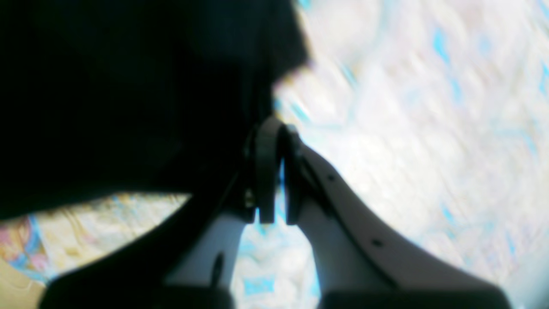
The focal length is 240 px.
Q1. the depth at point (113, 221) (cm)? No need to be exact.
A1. About 15 cm

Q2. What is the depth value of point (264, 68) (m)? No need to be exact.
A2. About 0.12 m

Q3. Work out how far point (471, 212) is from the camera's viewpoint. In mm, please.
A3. About 203 mm

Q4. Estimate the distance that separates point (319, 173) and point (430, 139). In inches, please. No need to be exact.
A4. About 5 in

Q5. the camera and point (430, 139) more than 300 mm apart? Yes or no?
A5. No

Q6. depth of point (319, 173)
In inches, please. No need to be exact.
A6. About 3 in

